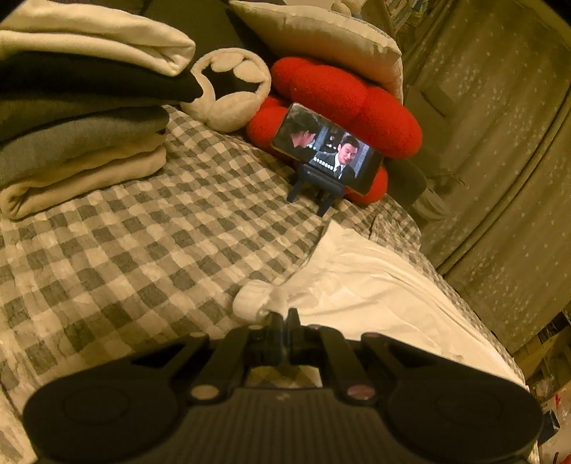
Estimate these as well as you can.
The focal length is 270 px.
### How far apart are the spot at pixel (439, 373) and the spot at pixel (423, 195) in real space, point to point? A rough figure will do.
139 centimeters

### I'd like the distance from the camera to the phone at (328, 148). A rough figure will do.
35 centimeters

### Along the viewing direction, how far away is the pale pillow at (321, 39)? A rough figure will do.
36 centimeters

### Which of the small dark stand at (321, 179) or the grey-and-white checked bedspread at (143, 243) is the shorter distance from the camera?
the grey-and-white checked bedspread

